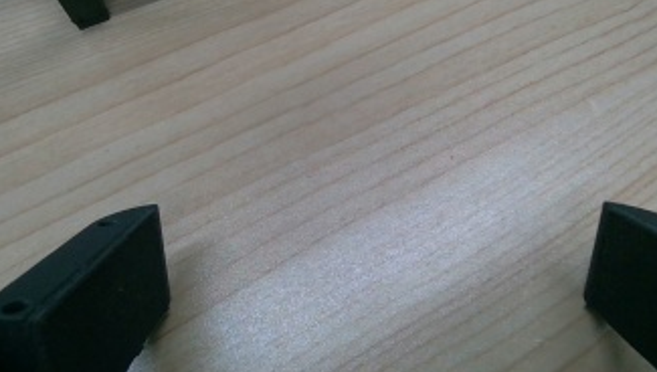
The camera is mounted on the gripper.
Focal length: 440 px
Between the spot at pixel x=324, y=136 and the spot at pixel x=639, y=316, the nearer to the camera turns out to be the spot at pixel x=639, y=316.
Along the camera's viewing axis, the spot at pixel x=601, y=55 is 141 mm out.
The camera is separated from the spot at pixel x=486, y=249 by 110 mm.
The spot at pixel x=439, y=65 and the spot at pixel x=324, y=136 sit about 45 mm from each other.
